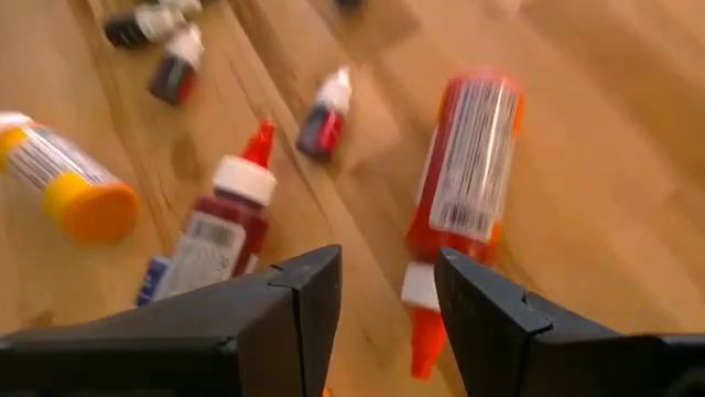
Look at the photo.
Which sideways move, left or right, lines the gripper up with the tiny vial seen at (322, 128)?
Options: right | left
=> left
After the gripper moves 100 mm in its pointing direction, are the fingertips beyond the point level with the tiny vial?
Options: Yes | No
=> Yes
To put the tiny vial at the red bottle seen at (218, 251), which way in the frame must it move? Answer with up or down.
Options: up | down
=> down
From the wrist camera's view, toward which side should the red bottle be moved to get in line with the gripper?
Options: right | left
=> right
